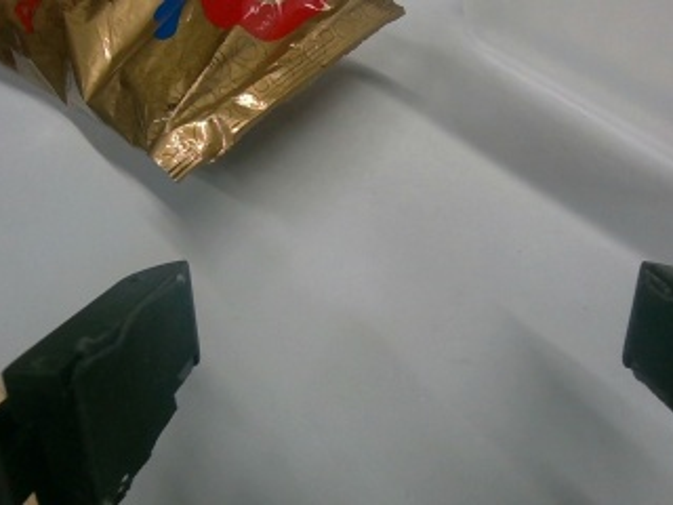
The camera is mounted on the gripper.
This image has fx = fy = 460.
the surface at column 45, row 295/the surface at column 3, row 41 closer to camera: The surface at column 45, row 295.
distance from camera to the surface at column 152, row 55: 138mm.
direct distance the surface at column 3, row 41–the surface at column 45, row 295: 104mm.
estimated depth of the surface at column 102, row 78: 142mm.
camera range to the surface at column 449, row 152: 155mm.
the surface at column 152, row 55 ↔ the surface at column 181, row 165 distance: 38mm.
